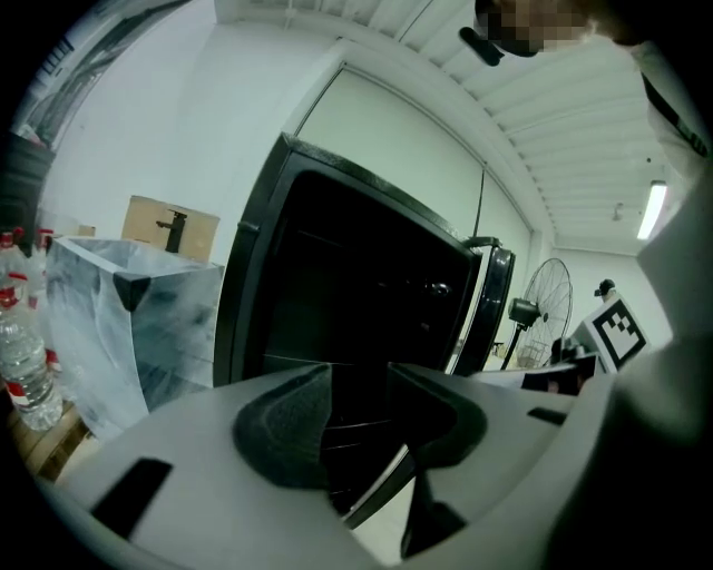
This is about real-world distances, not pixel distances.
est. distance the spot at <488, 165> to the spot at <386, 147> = 53.4 in
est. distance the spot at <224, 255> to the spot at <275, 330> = 18.5 in
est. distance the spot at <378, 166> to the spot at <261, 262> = 46.6 in
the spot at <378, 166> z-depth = 39.8 in
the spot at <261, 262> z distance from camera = 5.7 in
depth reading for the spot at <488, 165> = 53.8 in
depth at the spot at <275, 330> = 17.0 in
